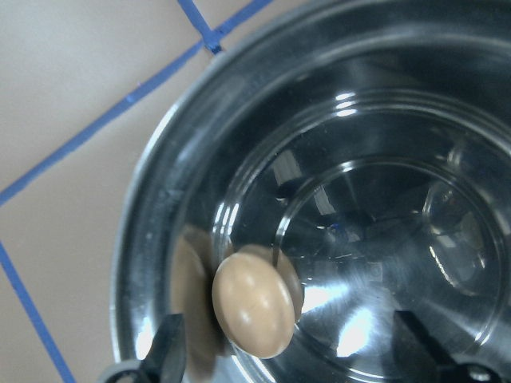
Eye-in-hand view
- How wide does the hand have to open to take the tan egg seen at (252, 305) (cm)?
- 4.2 centimeters
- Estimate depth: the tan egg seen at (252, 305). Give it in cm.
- 20.1 centimeters
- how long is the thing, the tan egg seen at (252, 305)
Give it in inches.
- 2.3 inches
